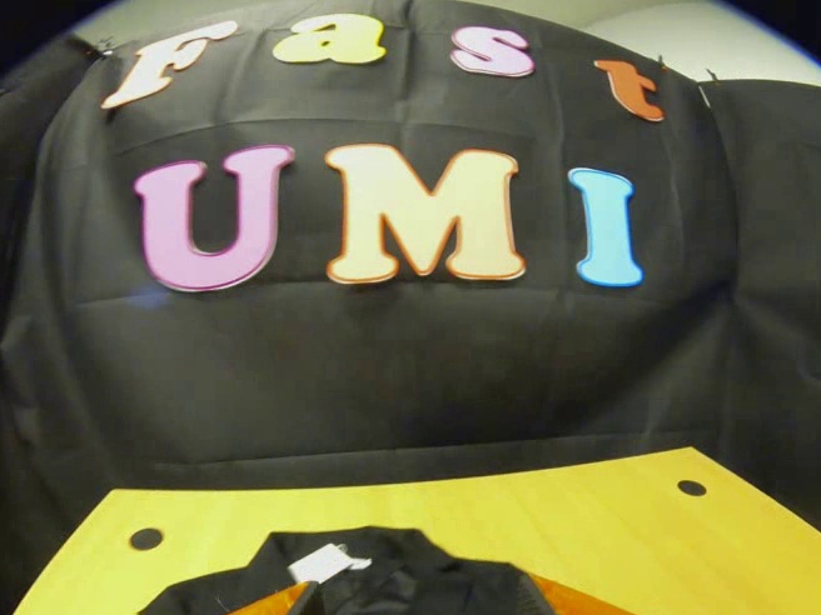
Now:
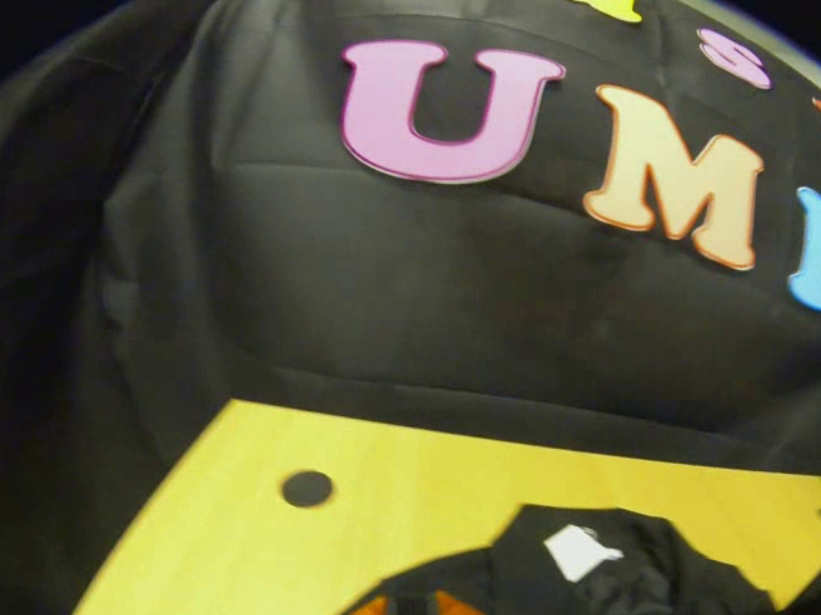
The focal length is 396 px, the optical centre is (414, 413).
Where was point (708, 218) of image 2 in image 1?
[458, 241]
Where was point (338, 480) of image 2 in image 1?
[166, 532]
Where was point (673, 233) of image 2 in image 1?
[422, 269]
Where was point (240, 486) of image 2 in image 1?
[104, 544]
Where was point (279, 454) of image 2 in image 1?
[133, 519]
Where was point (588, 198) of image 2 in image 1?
[331, 266]
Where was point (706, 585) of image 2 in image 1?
[449, 582]
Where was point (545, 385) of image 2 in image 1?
[356, 434]
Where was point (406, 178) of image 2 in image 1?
[196, 290]
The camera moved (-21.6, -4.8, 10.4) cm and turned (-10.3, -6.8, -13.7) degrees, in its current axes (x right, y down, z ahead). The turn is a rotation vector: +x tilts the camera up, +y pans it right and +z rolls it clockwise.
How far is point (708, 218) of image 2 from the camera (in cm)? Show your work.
In image 1: (458, 241)
Lens distortion: too large to triangulate
Depth ≈ 40.9 cm
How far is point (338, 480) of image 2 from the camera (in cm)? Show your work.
In image 1: (166, 532)
Lens distortion: too large to triangulate
Depth ≈ 36.1 cm
